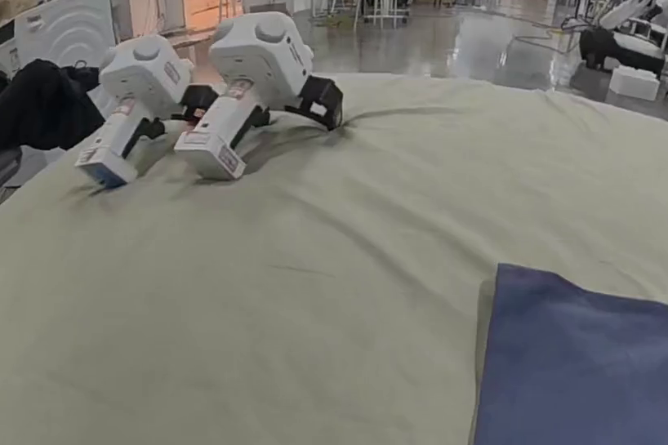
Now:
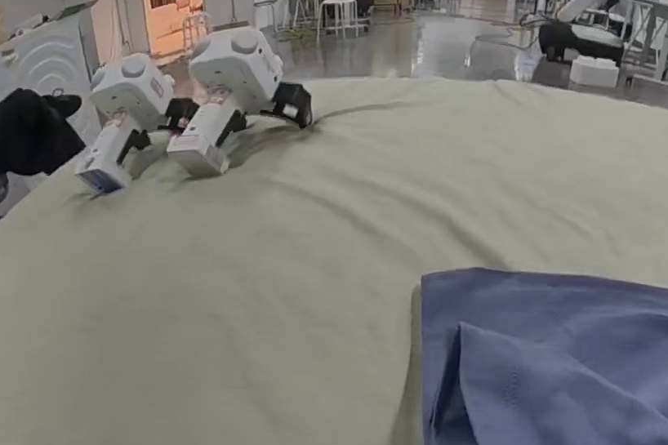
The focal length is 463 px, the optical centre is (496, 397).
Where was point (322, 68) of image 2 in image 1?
[357, 57]
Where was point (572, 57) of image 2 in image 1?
[612, 66]
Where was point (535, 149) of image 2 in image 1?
[589, 177]
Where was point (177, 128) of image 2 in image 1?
[192, 119]
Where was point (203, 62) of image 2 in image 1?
[224, 48]
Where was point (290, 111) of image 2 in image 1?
[318, 109]
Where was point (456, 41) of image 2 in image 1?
[494, 39]
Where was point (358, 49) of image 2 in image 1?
[395, 40]
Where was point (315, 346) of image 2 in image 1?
[328, 439]
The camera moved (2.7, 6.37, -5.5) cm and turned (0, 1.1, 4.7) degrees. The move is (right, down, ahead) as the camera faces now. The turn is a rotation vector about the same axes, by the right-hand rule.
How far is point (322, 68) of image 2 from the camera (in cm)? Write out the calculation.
Match in image 1: (357, 57)
Lens distortion: too large to triangulate
Estimated depth ~ 289.4 cm
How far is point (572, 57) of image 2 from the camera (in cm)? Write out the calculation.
Match in image 1: (612, 66)
Lens distortion: too large to triangulate
Estimated depth ~ 301.3 cm
